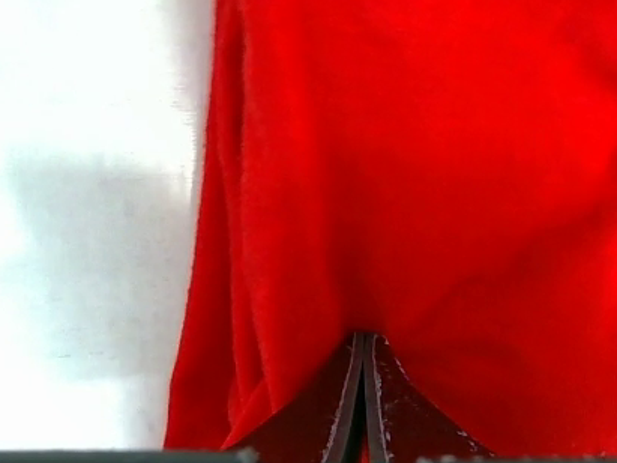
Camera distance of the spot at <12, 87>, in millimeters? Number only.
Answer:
122
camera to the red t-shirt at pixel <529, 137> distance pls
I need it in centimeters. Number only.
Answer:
13.7
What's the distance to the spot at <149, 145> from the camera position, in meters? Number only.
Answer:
0.131
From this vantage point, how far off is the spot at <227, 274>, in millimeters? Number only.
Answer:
136
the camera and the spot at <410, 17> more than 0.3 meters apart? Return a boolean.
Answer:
false
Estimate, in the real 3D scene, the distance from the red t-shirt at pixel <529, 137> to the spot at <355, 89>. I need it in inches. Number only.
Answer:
1.7
